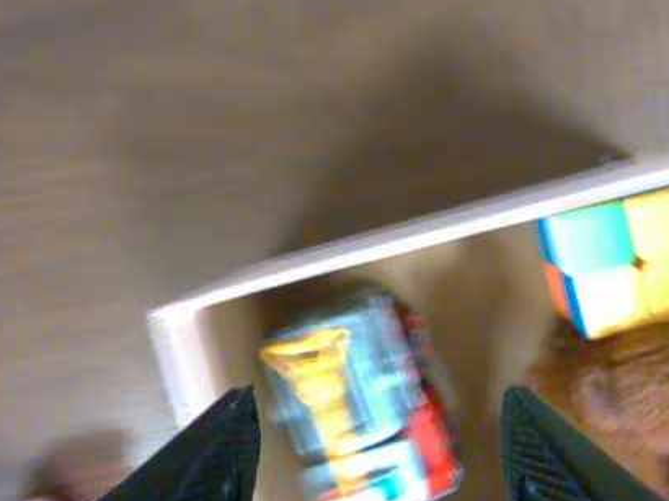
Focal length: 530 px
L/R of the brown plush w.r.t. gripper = Right
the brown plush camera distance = 19cm
